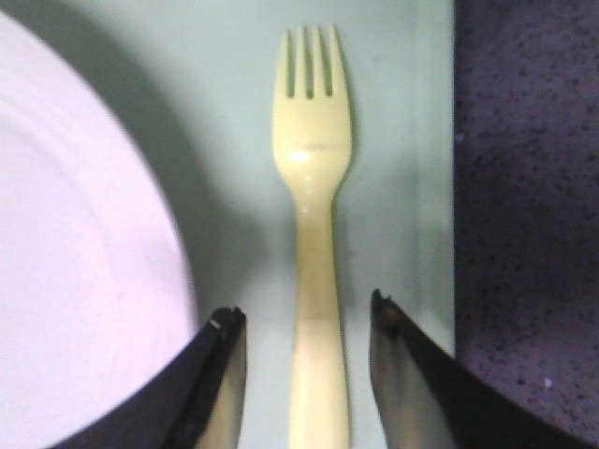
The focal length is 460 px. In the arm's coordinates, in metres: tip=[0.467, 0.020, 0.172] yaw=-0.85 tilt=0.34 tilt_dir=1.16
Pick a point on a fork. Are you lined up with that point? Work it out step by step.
Fork: pixel (311, 114)
Going straight down, the gripper lands at: (324, 302)
Gap right in the picture ≈ -0.002 m
Gap up in the picture ≈ 0.062 m
Picture right, in the arm's axes = (cos(yaw), sin(yaw)) = (cos(-0.85), sin(-0.85)) = (0.660, -0.751)
Picture up, in the arm's axes = (-sin(yaw), cos(yaw)) = (0.751, 0.660)
Move = gap right · picture right + gap up · picture up = -0.002 · (0.660, -0.751) + 0.062 · (0.751, 0.660) = (0.045, 0.042) m
New position = tip + move = (0.467, 0.020) + (0.045, 0.042) = (0.512, 0.062) m
Distance to move = √(0.045² + 0.042²) = 0.062 m
Lined up (within 0.02 m)? 0.062 ≥ 0.02, so no
